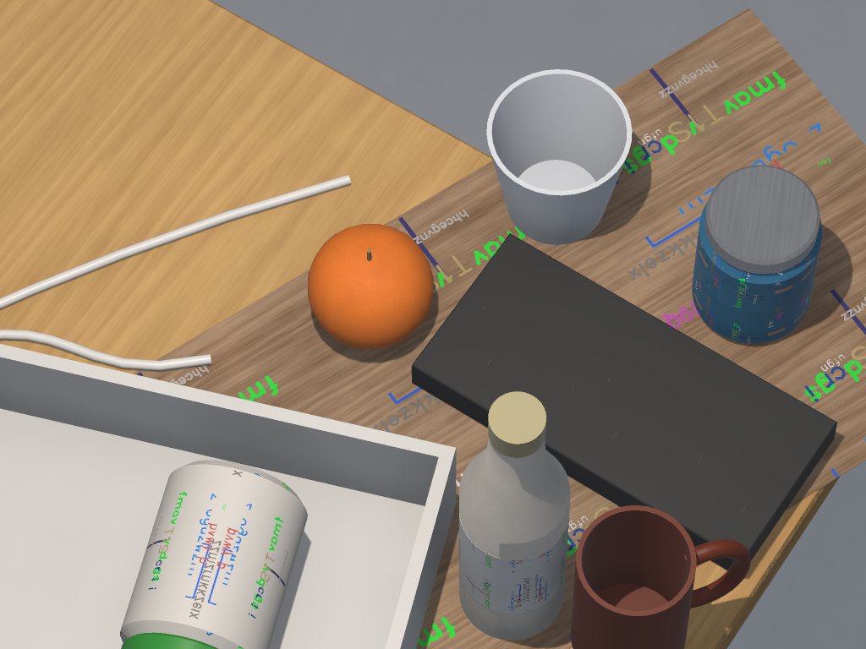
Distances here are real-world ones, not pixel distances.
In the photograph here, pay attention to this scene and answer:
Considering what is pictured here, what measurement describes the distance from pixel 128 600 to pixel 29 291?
0.21m

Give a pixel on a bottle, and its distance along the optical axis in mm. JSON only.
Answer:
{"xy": [513, 525], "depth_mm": 1953}

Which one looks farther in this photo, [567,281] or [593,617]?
[567,281]

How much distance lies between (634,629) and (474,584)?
9.8 cm

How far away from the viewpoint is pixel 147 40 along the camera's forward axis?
226.8 cm

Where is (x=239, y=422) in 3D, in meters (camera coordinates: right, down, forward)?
(-0.109, 0.055, 2.081)

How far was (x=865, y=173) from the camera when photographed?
2221 millimetres

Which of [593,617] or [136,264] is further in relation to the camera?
[136,264]

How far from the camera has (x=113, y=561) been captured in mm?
2106

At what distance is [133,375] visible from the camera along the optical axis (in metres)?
2.08

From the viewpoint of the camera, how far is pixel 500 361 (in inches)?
84.19

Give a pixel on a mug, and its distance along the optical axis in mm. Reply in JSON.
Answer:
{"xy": [644, 578], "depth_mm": 2085}

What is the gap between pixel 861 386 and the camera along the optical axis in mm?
2157

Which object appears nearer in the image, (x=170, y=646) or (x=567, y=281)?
(x=170, y=646)

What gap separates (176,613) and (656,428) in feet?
1.01

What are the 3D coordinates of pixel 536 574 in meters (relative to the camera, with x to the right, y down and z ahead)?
(0.057, 0.136, 2.006)

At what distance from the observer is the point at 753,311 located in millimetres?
2127

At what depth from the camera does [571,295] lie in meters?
2.16

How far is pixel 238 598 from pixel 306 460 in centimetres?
12.2
